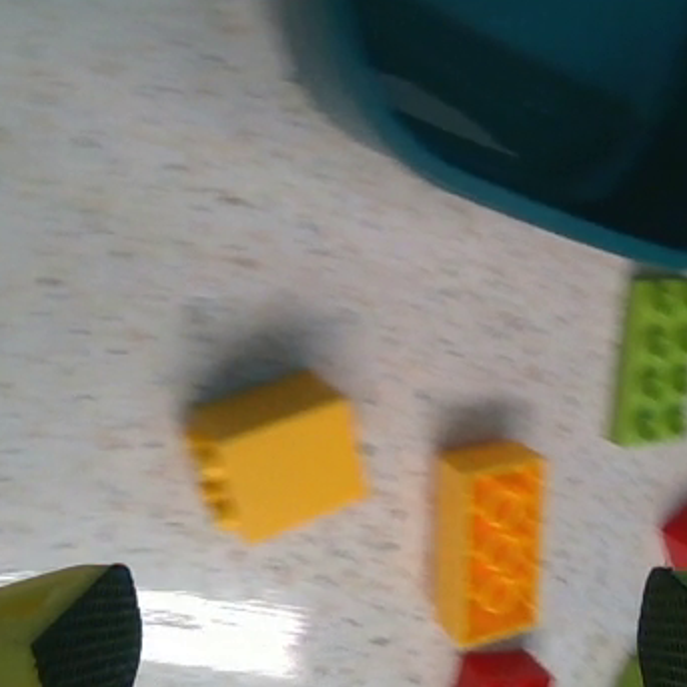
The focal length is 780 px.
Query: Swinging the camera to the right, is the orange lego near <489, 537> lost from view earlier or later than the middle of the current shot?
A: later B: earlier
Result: A
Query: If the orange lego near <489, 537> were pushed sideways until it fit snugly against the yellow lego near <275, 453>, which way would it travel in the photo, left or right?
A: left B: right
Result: A
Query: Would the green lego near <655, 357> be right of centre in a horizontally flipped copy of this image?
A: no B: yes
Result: A
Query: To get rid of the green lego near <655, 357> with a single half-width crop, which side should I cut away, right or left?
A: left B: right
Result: B
